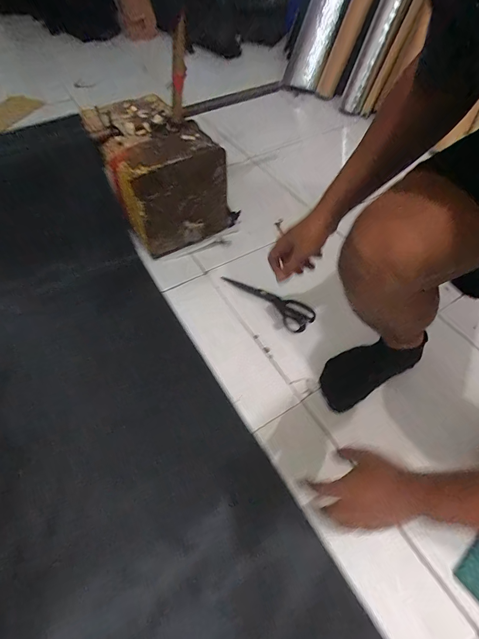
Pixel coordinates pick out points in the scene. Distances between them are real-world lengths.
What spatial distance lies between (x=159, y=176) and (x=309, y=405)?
1.836ft

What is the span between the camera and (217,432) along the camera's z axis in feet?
2.475

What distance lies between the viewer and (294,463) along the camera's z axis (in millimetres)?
576

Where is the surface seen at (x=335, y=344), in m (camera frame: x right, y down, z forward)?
(0.205, 0.054, 0.697)

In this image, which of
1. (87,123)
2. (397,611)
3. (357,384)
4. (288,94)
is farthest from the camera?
(288,94)

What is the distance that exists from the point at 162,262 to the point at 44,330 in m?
0.310

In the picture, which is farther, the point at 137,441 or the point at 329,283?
the point at 329,283

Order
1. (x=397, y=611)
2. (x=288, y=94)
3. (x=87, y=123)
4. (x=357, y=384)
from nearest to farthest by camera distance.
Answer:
(x=397, y=611)
(x=357, y=384)
(x=87, y=123)
(x=288, y=94)

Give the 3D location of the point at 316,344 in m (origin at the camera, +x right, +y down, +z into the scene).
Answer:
(0.165, 0.053, 0.705)

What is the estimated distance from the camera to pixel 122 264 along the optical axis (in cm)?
78.8

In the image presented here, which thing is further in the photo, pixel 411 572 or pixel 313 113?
pixel 313 113

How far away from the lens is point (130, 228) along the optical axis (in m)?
0.749

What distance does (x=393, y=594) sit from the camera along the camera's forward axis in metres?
0.487

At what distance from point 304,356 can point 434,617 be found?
43.9 cm

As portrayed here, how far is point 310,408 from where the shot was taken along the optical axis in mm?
635

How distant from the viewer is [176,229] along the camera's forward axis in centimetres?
81.4

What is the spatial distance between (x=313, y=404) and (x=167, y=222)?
53.1cm

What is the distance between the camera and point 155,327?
788mm

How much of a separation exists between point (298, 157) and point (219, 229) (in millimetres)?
496

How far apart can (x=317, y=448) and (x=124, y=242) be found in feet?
1.998

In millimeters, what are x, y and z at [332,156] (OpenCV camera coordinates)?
(348, -609, 1223)

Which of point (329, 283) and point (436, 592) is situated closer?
point (436, 592)

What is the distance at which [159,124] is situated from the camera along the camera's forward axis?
736mm
